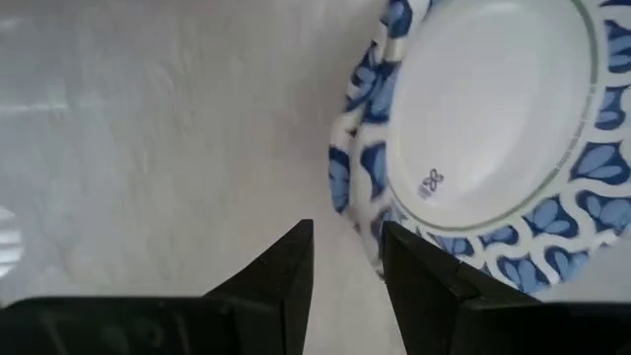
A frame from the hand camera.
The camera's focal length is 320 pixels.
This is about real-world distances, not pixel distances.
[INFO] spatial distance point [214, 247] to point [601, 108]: 0.244 m
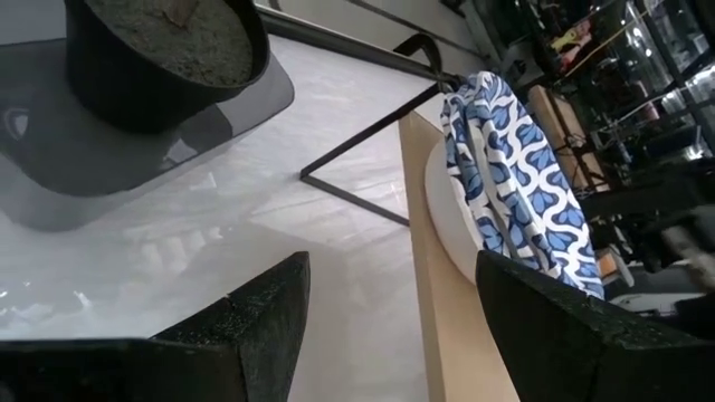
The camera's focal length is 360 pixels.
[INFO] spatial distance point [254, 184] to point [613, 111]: 3.739 m
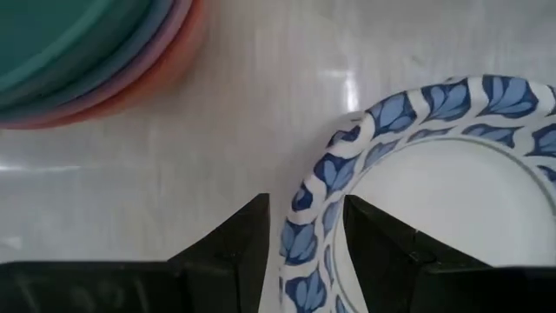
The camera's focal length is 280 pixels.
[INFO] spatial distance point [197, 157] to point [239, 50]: 0.073 m
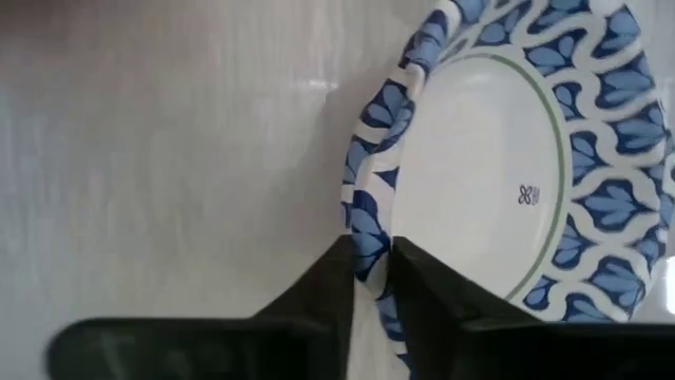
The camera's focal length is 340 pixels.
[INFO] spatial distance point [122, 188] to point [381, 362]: 0.147 m
